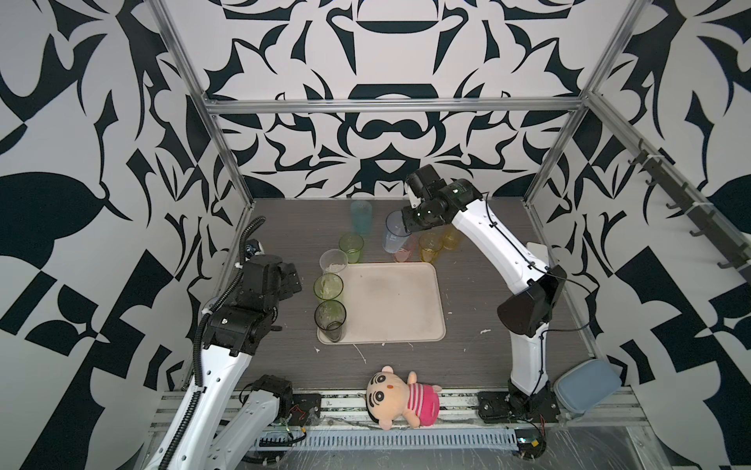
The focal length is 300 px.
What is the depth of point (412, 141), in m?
1.086
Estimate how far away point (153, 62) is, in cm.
77.0
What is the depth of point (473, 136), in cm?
106.7
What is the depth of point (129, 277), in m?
0.677
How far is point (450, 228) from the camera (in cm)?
100.0
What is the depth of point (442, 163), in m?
1.179
